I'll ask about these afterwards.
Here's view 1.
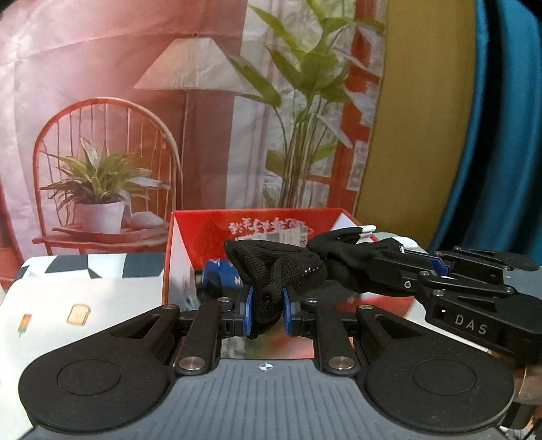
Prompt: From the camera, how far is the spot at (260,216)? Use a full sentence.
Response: From where the picture was taken, the spot at (260,216) is about 40.2 cm away.

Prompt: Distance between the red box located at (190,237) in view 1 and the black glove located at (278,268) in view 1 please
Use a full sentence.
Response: As the crow flies, the red box located at (190,237) in view 1 to the black glove located at (278,268) in view 1 is 27.5 cm.

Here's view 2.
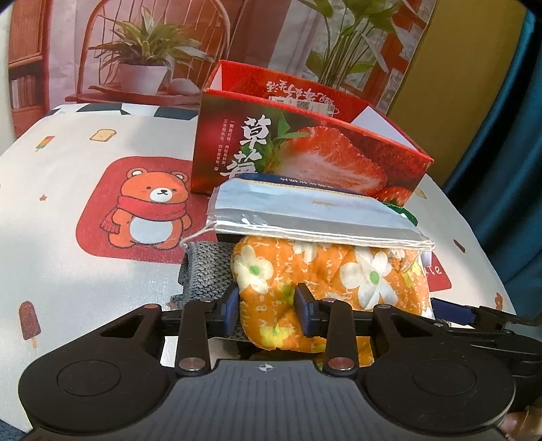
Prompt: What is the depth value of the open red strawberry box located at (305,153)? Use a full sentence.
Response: The photo places the open red strawberry box located at (305,153) at a depth of 26.2 cm.

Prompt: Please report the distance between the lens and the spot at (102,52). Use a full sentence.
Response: From the lens, the spot at (102,52) is about 42.0 cm away.

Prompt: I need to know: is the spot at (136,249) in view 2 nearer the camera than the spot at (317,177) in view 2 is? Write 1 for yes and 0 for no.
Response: 1

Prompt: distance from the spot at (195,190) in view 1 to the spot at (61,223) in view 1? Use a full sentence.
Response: The distance from the spot at (195,190) in view 1 to the spot at (61,223) in view 1 is 37.9 cm.

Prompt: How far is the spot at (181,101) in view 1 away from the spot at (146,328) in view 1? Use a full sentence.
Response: The spot at (181,101) in view 1 and the spot at (146,328) in view 1 are 50.8 cm apart.

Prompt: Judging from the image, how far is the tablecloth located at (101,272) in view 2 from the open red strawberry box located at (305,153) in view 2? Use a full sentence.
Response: From the tablecloth located at (101,272) in view 2 to the open red strawberry box located at (305,153) in view 2 it is 23.5 cm.

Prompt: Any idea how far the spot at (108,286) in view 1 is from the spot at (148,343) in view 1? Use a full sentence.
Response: The segment joining the spot at (108,286) in view 1 and the spot at (148,343) in view 1 has a length of 39.0 cm.

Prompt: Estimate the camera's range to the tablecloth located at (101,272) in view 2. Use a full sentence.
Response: The range from the camera to the tablecloth located at (101,272) in view 2 is 18.6 cm.

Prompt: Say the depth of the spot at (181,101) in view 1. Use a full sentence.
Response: Seen from the camera, the spot at (181,101) in view 1 lies at a depth of 46.2 cm.

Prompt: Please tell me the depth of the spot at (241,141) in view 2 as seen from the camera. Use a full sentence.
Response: The photo places the spot at (241,141) in view 2 at a depth of 24.8 cm.

